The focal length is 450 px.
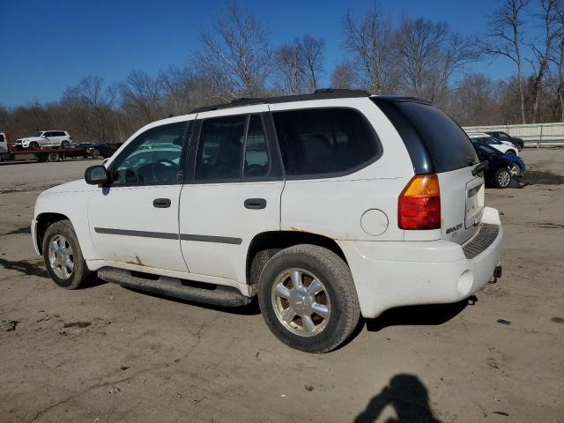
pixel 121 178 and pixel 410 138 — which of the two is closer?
pixel 410 138

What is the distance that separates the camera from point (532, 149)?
35594 millimetres

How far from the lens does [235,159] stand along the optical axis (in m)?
3.70

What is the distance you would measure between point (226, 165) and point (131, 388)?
1808mm

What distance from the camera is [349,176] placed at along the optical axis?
3102 mm

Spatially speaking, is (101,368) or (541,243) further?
(541,243)

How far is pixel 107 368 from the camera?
332cm

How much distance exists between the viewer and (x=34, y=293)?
5062 mm

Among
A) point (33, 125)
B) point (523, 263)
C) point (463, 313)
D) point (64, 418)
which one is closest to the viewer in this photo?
point (64, 418)

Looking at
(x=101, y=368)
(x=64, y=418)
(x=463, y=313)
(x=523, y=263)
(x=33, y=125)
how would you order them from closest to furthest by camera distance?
(x=64, y=418) < (x=101, y=368) < (x=463, y=313) < (x=523, y=263) < (x=33, y=125)

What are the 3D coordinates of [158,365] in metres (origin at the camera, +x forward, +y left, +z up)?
(3.36, 0.92, -1.15)

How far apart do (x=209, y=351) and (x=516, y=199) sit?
973 centimetres

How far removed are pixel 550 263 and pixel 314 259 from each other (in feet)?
12.1

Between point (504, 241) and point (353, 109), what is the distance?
4389 millimetres

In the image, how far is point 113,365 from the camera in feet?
11.1

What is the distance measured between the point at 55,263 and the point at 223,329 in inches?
97.2

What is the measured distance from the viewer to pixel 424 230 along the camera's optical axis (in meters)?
2.92

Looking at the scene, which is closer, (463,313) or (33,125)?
(463,313)

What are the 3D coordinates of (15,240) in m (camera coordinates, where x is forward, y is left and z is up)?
(8.02, 4.74, -0.51)

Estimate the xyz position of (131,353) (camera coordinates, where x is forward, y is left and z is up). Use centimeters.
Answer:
(355, 118, -112)

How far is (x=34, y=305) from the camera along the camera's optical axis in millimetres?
4688

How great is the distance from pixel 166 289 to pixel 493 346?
9.06 ft

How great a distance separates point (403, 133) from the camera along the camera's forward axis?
303 centimetres
